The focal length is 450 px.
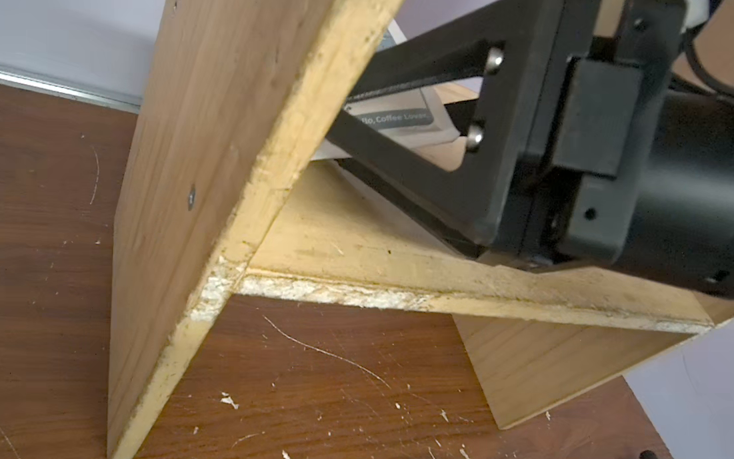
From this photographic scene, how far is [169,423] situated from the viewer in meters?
0.297

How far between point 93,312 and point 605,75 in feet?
1.106

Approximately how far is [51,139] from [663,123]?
0.445 metres

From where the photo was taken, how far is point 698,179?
13.5cm

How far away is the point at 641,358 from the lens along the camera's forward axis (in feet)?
1.298

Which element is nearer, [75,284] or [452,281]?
[452,281]

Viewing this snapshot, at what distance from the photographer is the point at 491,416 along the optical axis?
1.611ft

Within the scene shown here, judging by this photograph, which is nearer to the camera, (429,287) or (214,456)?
(429,287)

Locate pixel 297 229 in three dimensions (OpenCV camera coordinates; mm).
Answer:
(-28, 1, 176)

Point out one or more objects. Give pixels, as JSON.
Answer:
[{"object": "grey-blue bag", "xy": [397, 122]}]

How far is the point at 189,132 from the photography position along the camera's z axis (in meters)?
0.182

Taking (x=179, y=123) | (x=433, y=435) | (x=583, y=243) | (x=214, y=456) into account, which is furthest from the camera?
(x=433, y=435)

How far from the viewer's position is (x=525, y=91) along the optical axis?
0.128 m

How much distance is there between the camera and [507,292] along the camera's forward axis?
23.6 centimetres

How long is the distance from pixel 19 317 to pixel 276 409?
0.653 ft

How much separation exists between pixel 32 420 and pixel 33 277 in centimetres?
10.0

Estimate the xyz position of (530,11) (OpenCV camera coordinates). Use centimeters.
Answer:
(4.2, -5.3, 12.8)

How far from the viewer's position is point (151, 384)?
197 millimetres
